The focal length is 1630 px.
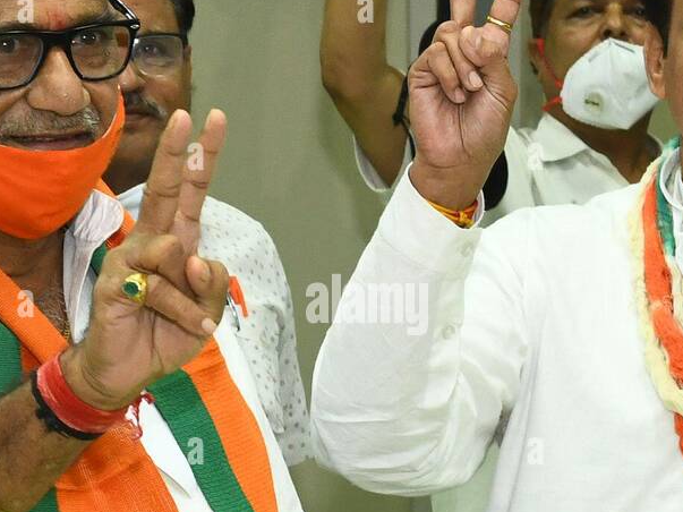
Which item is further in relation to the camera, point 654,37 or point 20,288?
point 654,37

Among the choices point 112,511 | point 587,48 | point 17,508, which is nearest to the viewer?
point 17,508

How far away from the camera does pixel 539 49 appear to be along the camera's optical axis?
335cm

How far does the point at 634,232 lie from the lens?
184 centimetres

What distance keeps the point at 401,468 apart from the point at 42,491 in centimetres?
42

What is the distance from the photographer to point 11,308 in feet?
5.16

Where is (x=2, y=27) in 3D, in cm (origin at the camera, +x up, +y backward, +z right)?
(22, -159, -32)

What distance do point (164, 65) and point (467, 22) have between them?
43.0 inches

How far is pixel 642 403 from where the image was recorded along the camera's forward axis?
1722 mm

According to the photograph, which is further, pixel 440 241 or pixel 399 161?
pixel 399 161

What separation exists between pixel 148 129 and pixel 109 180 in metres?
0.10

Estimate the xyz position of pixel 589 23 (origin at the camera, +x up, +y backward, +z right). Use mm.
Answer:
(463, -3278, 495)

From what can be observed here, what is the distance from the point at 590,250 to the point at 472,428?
27cm

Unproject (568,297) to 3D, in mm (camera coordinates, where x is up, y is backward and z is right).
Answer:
(-46, -1796, 250)

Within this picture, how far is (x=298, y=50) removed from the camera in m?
4.19

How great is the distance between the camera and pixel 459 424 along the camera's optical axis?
169 cm

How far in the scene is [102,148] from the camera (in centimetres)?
161

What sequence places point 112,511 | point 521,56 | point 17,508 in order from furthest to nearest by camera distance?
point 521,56
point 112,511
point 17,508

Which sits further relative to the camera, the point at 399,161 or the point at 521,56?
the point at 521,56

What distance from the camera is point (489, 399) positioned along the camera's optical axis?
1.74 meters

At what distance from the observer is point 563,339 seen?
1.77 meters

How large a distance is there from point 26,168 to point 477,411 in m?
0.53

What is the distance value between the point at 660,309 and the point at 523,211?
0.72 ft
